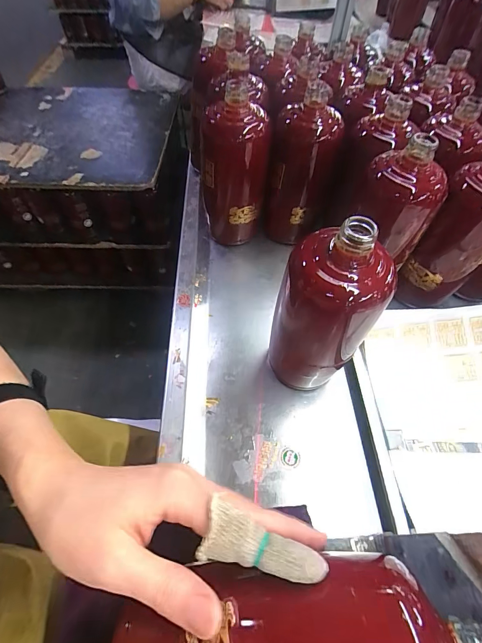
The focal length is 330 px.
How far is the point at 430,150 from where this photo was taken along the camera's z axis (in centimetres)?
30.2

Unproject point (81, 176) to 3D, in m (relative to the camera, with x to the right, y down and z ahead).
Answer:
(-0.419, -0.383, 0.864)

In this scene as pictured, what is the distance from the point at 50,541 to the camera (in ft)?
0.571

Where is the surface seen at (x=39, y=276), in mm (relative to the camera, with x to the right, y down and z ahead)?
(-746, -165, 1217)

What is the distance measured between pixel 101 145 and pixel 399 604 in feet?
3.715

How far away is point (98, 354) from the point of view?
1.213 metres

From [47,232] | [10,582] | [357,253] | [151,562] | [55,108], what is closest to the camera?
[151,562]

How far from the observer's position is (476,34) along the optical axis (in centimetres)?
68.2

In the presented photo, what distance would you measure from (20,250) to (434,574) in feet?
4.500

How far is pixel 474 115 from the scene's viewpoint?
0.372m

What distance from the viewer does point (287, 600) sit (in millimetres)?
178

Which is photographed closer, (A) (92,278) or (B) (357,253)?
(B) (357,253)

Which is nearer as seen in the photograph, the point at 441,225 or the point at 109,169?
the point at 441,225

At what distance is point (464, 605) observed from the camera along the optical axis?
0.609ft

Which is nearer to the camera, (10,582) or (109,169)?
(10,582)

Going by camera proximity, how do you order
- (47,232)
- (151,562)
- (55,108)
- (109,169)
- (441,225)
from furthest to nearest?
(55,108) → (47,232) → (109,169) → (441,225) → (151,562)

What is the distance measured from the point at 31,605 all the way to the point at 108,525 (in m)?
0.168

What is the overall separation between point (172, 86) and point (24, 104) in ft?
1.721

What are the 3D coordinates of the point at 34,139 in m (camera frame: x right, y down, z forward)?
(-0.648, -0.570, 1.026)

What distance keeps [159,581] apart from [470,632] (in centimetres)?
16.1

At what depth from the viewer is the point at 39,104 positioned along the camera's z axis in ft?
3.613

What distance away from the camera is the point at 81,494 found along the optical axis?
7.44 inches

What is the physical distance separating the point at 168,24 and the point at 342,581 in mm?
1595
